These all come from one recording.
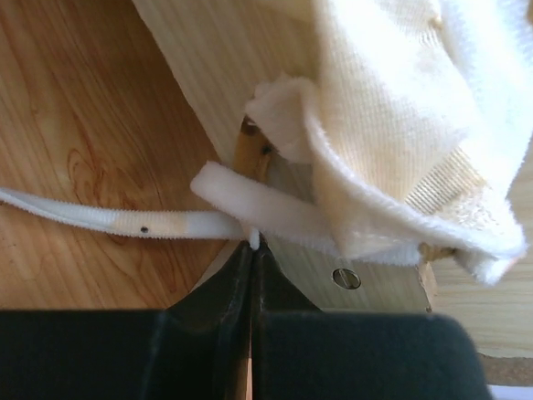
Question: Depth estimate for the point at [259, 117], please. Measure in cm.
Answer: 7.4 cm.

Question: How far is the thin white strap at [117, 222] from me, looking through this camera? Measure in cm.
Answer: 13.8 cm.

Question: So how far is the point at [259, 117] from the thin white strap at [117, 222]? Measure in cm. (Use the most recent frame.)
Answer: 9.0 cm.

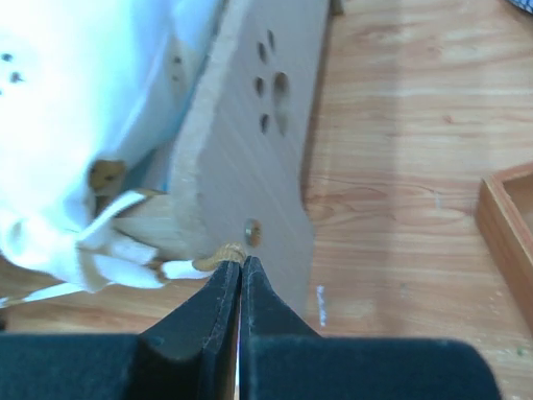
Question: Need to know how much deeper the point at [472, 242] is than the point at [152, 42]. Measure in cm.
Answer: 5.6 cm.

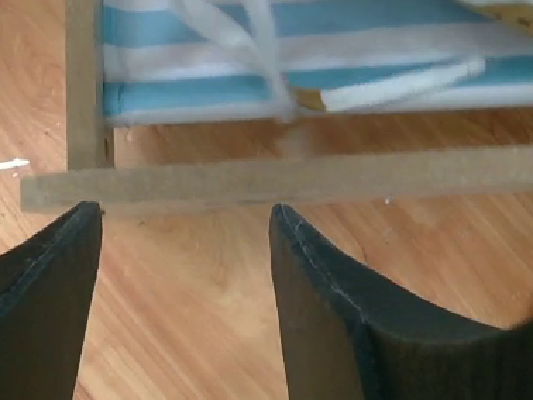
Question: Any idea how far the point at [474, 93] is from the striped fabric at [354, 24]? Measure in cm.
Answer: 6.3 cm.

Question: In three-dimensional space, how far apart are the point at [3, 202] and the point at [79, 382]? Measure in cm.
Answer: 11.9 cm.

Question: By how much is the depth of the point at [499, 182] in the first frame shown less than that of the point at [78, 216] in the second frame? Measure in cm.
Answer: 10.8 cm.

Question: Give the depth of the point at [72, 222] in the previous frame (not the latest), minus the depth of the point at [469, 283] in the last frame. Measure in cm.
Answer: -18.4 cm.

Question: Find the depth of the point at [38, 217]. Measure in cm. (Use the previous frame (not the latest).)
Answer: 17.4 cm.

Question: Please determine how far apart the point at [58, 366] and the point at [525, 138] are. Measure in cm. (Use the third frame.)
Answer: 33.6 cm.

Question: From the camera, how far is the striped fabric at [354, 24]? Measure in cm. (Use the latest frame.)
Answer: 26.0 cm.

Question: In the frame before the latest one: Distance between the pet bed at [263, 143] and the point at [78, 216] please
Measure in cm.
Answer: 9.0 cm.

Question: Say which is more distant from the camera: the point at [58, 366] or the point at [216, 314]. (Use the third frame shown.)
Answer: The point at [216, 314].

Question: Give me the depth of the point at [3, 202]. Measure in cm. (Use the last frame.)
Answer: 32.8 cm.

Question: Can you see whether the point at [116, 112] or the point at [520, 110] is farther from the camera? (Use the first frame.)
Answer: The point at [116, 112].

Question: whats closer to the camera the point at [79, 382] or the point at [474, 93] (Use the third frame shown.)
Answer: The point at [474, 93].

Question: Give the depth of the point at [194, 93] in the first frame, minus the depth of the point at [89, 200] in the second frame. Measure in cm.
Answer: -7.7 cm.

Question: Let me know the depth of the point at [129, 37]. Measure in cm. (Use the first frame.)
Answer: 18.3 cm.

